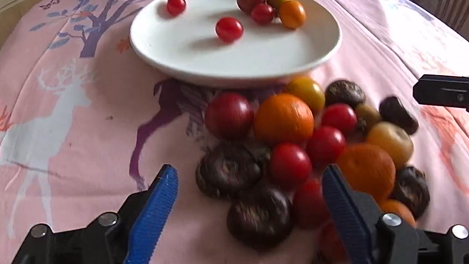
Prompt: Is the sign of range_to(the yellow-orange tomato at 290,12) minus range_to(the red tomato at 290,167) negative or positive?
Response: positive

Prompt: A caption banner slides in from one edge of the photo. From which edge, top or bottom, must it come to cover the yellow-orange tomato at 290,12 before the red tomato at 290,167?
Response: top

